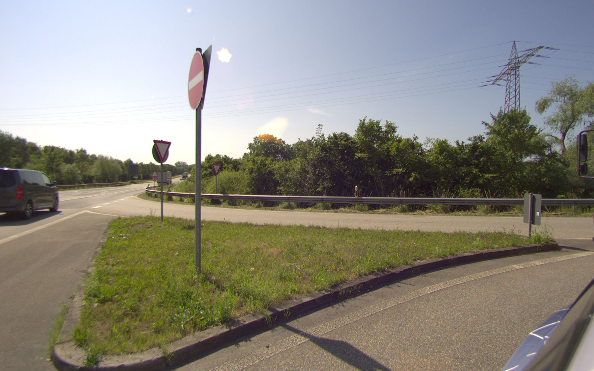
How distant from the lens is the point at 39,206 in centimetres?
1273

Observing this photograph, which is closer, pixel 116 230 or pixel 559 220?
pixel 116 230

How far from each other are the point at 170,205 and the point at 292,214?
904cm

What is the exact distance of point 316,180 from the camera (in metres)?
23.0

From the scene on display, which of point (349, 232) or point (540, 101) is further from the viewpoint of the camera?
point (540, 101)

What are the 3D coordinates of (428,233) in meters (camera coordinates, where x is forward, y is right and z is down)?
(8.15, 3.58, 1.32)

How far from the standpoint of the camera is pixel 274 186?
90.1 ft

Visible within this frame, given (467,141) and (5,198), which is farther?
(467,141)

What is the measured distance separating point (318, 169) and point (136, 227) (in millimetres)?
16653

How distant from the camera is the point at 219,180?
36279 millimetres

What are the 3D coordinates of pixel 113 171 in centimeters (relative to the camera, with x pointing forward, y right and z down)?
(7649, -4465, -251)

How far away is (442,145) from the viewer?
2179 centimetres

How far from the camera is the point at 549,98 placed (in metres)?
34.0

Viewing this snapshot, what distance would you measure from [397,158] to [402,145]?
1.99 meters

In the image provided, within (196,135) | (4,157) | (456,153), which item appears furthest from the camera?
(4,157)

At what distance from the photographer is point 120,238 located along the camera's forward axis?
737 cm

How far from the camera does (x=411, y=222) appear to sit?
1176 cm

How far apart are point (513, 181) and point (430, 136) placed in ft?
25.4

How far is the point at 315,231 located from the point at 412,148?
54.9ft

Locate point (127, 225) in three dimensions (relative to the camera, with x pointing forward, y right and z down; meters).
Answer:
(9.22, -4.98, 1.26)

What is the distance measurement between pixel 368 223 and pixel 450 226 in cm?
275

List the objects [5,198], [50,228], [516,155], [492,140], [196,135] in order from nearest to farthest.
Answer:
[196,135] → [50,228] → [5,198] → [516,155] → [492,140]

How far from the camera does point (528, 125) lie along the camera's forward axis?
2522cm
